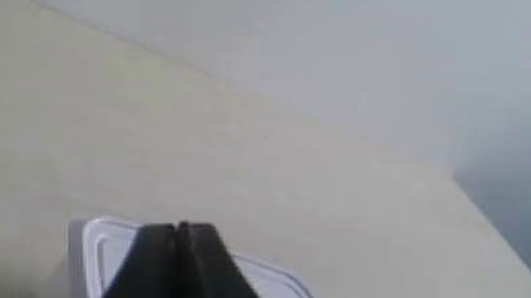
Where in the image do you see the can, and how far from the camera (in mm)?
can't see any can

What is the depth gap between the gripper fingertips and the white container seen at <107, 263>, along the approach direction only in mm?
198mm

